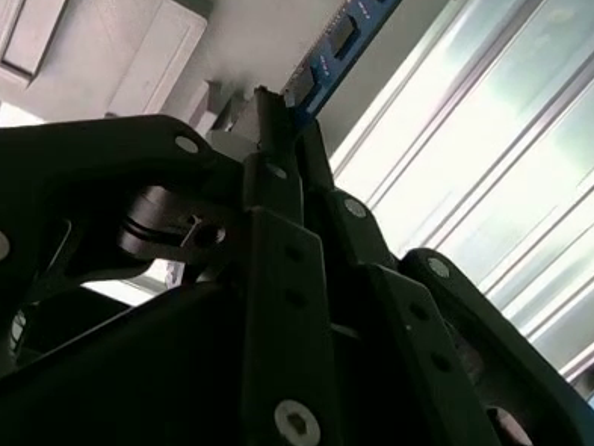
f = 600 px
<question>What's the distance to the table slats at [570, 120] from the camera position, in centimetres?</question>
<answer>approximately 25.6 cm</answer>
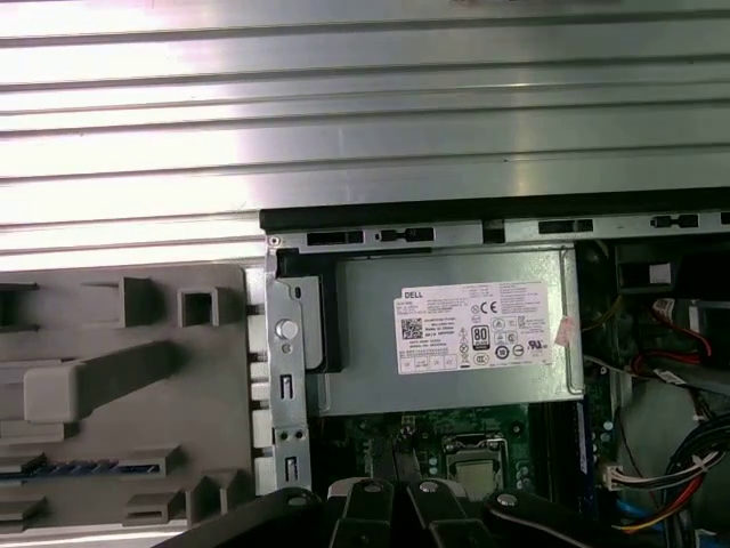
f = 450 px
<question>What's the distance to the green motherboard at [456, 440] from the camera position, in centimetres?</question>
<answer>approximately 36.1 cm</answer>
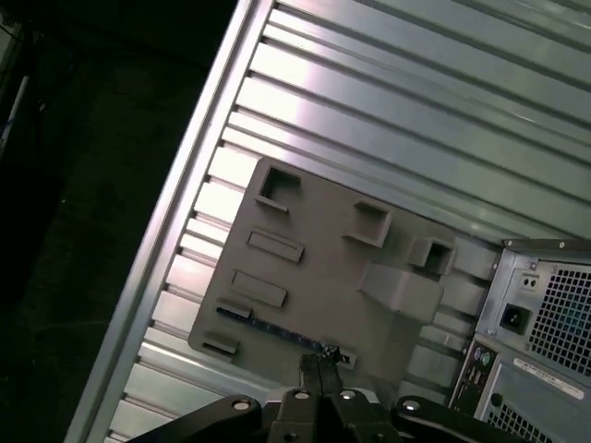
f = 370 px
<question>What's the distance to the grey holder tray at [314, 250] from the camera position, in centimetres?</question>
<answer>approximately 37.2 cm</answer>
